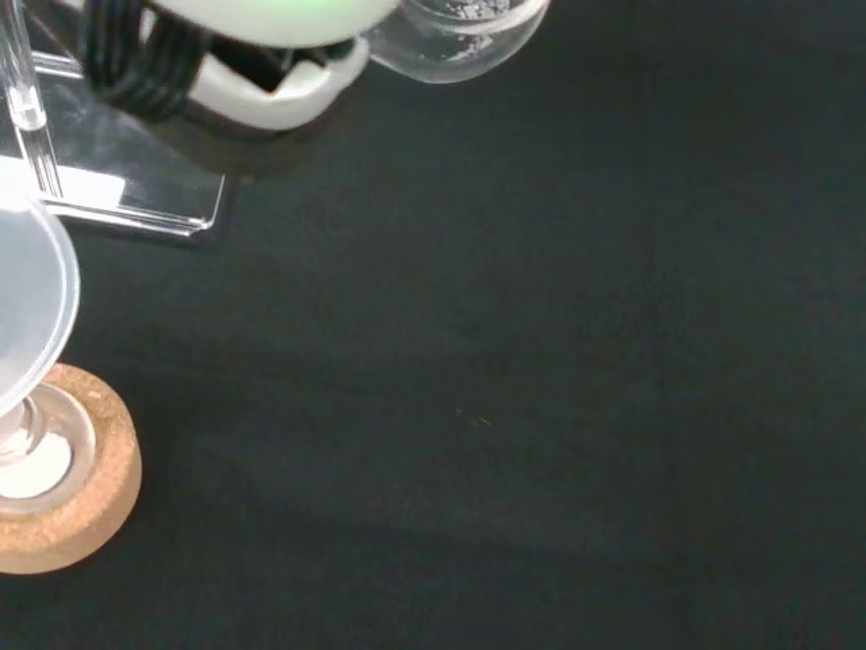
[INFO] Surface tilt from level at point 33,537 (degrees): 30°
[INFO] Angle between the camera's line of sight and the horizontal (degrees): 56°
